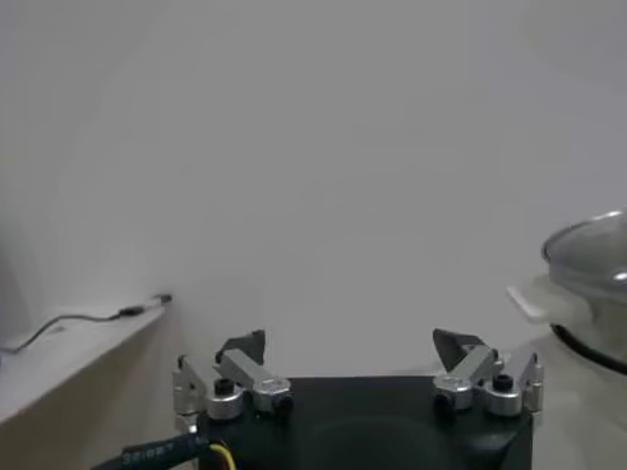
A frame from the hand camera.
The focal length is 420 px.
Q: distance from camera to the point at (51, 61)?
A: 68cm
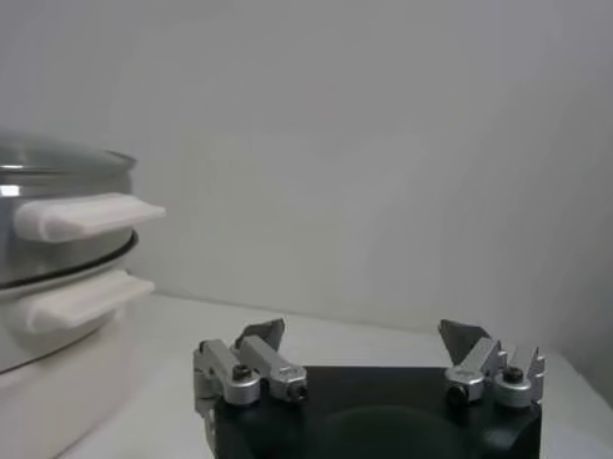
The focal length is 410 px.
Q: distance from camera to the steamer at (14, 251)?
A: 26cm
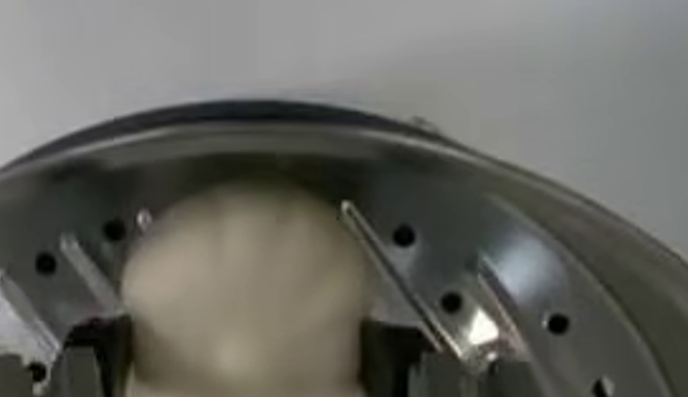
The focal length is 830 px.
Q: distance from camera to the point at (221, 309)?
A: 23cm
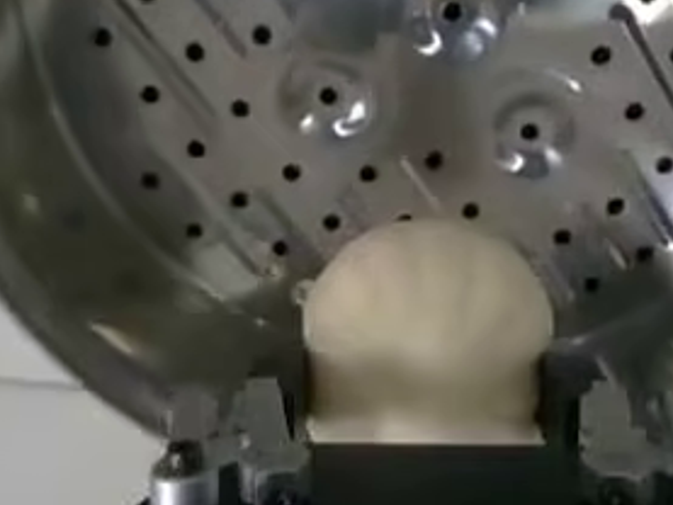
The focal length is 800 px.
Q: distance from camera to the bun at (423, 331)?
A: 23cm
